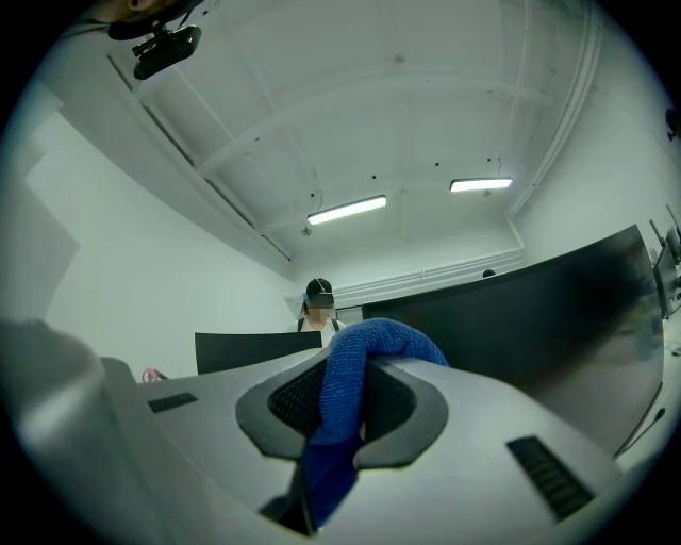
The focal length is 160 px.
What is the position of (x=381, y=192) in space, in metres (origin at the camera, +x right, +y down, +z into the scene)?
(0.561, -1.273, 2.331)

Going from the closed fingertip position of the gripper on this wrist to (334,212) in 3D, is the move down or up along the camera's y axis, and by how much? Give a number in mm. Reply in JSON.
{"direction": "up", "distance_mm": 912}

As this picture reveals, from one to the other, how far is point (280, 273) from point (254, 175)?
6.358ft

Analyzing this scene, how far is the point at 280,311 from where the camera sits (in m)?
2.788

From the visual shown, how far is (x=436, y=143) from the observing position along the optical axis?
1785 mm

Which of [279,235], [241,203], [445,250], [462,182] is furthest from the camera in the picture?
[279,235]

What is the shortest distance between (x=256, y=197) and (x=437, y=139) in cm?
298.4

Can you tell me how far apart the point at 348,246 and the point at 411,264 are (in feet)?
4.419

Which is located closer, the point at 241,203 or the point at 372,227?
the point at 241,203

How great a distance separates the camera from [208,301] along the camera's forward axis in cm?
148.8

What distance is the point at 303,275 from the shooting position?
11.679ft

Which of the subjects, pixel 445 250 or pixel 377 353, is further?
pixel 445 250

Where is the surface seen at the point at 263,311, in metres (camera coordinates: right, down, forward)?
(-1.307, 0.603, 2.363)

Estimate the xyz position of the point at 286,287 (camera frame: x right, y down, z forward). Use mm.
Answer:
(-1215, 301, 3208)

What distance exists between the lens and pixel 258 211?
2.657 metres

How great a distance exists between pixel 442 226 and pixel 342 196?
6.872ft

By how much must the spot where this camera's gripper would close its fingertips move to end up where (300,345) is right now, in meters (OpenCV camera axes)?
(-0.126, 0.160, 0.336)

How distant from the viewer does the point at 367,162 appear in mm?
2102

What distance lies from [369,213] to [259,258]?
2206mm

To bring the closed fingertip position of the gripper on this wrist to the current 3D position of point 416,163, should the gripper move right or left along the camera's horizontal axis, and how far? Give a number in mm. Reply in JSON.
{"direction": "right", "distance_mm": 1118}

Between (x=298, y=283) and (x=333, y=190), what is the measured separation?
2.105 meters

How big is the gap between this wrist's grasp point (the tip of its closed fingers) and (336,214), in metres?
2.287

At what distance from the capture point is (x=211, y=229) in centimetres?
181.4

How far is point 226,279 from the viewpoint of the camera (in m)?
1.826

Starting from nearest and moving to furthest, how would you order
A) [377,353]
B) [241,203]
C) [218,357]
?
[377,353], [218,357], [241,203]

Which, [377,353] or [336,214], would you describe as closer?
[377,353]

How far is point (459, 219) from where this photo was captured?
2.856m
